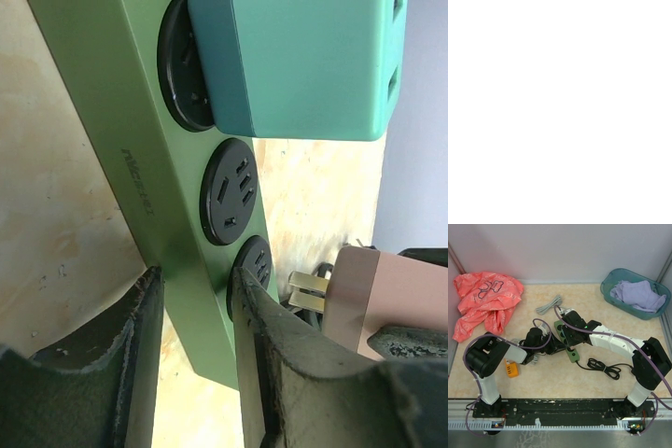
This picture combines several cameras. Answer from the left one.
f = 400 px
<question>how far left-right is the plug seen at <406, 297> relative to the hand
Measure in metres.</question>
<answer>0.066 right</answer>
